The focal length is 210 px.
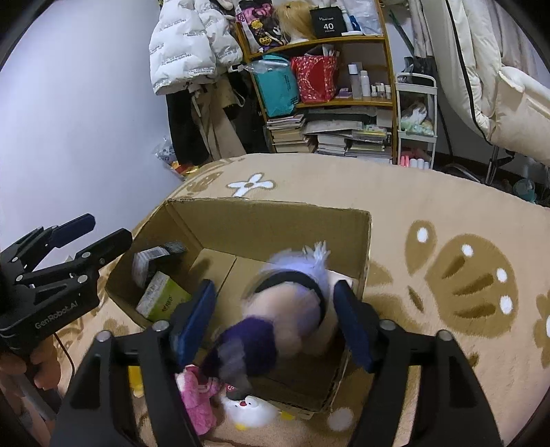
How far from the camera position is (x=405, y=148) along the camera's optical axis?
2.932 ft

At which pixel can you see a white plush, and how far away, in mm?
(251, 409), 139 mm

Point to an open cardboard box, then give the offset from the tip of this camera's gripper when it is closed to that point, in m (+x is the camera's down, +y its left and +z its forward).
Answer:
(275, 213), offset (-0.050, 0.000, 0.067)

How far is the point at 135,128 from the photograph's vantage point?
36.88 inches

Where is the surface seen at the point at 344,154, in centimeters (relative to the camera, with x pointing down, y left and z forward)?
(-38.8, -36.8, 102.4)

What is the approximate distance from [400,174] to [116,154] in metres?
1.297

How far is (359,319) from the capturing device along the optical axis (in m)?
0.078

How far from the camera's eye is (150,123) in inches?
39.29

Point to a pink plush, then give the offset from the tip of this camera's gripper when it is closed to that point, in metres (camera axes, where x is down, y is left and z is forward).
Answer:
(198, 395), offset (0.114, 0.069, 0.008)

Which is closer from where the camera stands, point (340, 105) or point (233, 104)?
point (340, 105)

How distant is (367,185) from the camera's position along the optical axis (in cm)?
35.1

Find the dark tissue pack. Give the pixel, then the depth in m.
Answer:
(151,261), 0.207 m

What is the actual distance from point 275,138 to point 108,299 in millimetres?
1057

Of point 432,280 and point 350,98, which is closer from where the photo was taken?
point 432,280

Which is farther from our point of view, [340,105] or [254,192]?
[340,105]

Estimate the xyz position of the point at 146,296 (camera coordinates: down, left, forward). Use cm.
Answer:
(7.2, 13.6, 18.7)

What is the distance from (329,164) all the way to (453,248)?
304 mm

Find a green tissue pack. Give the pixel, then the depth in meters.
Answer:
[162, 299], 0.194 meters

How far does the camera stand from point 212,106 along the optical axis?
0.973 meters

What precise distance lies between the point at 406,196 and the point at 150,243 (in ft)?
1.295

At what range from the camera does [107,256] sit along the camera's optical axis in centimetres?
11.7

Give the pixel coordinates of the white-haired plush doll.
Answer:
(285, 309)

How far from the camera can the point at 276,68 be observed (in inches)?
30.69
